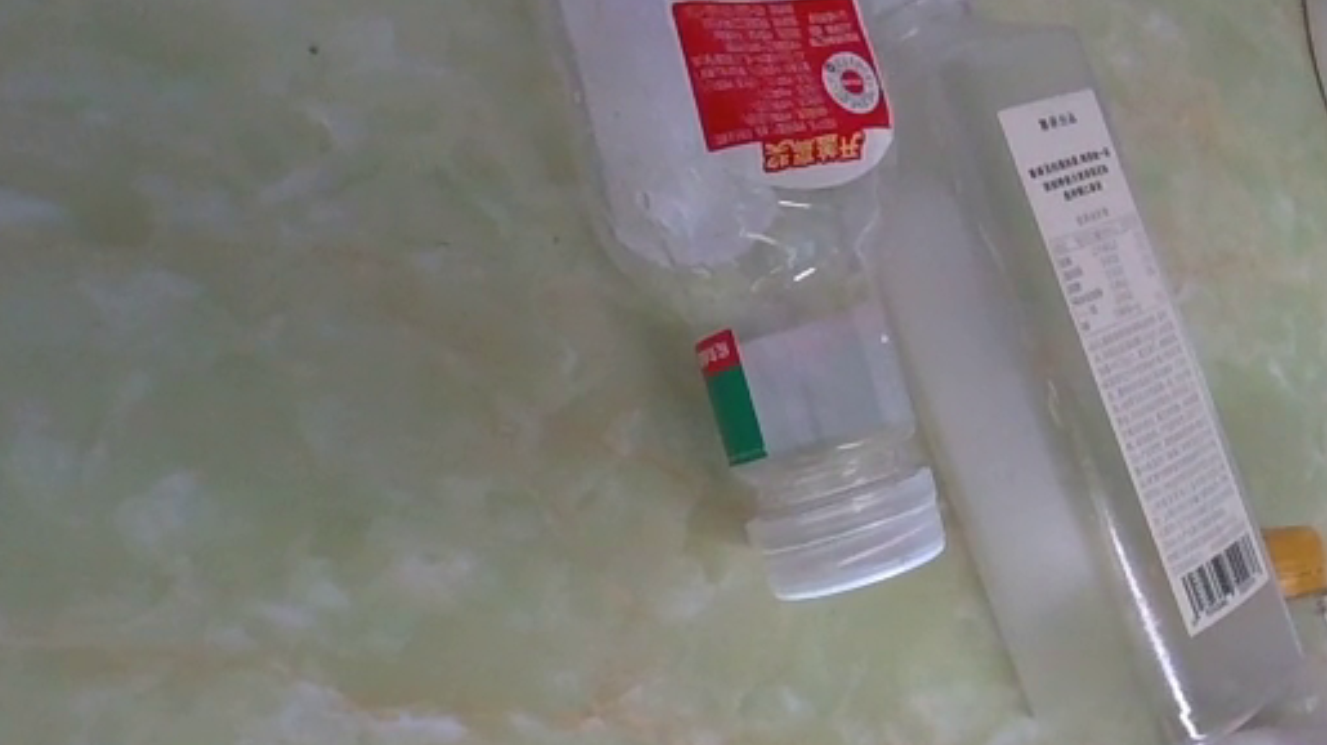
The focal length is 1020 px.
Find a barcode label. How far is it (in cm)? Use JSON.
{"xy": [1230, 573], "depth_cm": 23.6}
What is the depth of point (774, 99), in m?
0.189
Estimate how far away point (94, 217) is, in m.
0.184
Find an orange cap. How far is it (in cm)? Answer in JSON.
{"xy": [1297, 547], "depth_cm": 27.6}
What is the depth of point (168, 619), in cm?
18.1
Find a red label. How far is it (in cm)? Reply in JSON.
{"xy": [782, 70], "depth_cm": 19.1}
